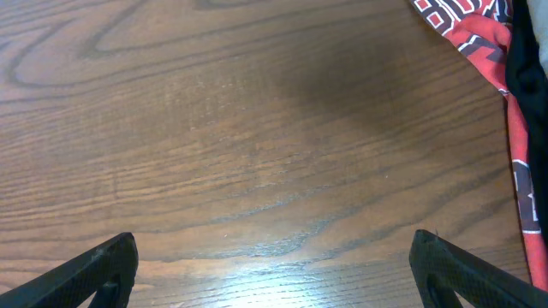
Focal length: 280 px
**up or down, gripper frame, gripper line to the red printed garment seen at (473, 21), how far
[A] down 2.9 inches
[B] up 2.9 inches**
B

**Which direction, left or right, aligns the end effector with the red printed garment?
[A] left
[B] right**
B

